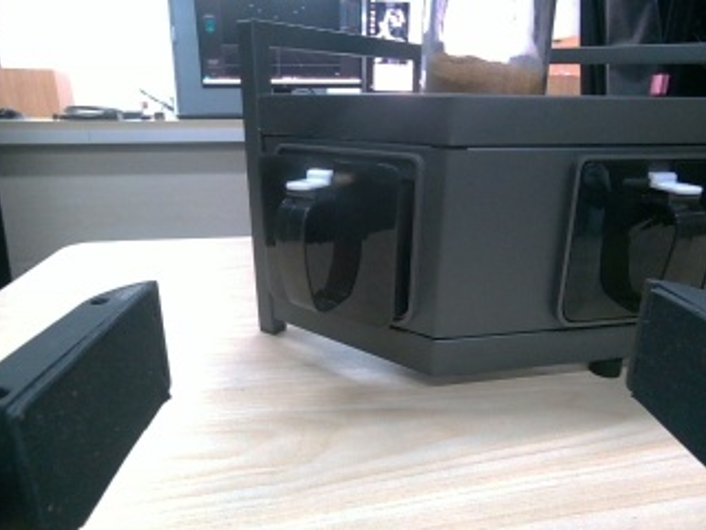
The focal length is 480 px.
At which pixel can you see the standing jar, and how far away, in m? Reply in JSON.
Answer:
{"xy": [486, 51], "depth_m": 0.228}

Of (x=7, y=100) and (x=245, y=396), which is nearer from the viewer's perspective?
(x=245, y=396)

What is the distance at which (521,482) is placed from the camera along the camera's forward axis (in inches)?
6.03

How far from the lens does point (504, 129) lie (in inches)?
6.81

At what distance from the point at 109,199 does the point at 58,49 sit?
2554 millimetres

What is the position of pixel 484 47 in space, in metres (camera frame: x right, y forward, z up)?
(0.062, 0.228, 0.103)

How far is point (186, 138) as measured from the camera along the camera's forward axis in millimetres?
1474

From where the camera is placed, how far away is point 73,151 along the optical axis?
141.4 cm

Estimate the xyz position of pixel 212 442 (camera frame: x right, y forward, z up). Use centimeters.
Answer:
(-5.0, 16.9, -6.3)

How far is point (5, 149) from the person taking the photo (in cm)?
137.0

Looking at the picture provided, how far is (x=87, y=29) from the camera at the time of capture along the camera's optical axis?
128.00 inches

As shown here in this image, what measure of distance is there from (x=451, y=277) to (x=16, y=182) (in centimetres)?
161.7

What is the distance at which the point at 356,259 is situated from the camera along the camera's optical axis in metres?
0.19

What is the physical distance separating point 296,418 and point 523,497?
0.08m

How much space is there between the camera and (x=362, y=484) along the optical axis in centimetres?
15.1

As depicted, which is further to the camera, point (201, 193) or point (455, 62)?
point (201, 193)

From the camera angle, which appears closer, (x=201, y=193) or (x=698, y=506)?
(x=698, y=506)

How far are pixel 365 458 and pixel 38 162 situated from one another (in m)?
1.59
